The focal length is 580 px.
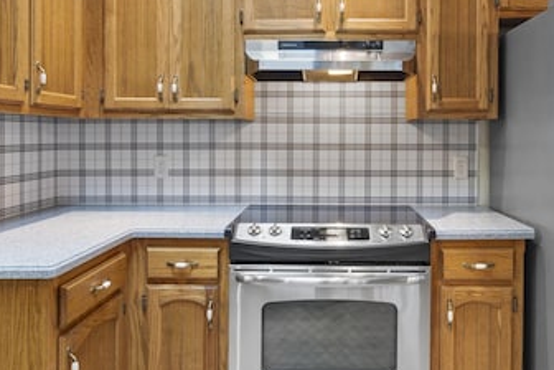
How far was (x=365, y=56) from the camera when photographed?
2528mm

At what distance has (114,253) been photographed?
222 centimetres

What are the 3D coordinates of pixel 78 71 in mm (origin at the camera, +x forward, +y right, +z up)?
(2612, -867, 504)

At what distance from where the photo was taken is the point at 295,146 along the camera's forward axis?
303cm

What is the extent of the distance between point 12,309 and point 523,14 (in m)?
2.31

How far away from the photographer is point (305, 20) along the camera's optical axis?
8.50ft

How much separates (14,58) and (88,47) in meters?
0.64

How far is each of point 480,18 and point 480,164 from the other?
781 mm

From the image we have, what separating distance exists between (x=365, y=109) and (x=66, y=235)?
1550 millimetres

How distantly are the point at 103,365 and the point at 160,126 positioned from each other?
4.31 feet

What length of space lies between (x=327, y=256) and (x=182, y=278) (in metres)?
0.58

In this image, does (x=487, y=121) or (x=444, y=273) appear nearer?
(x=444, y=273)

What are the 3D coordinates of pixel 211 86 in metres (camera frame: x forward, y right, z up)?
(2.67, -0.29, 0.46)

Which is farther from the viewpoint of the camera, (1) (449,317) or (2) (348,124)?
(2) (348,124)

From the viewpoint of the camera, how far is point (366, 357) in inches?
90.5

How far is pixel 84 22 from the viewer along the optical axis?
2.66m

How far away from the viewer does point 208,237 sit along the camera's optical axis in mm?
2343

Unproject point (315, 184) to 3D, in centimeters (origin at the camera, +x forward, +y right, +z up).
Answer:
(305, 21, 1)

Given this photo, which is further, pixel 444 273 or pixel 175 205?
pixel 175 205

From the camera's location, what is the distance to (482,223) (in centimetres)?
239

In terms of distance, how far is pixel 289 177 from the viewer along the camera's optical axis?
120 inches
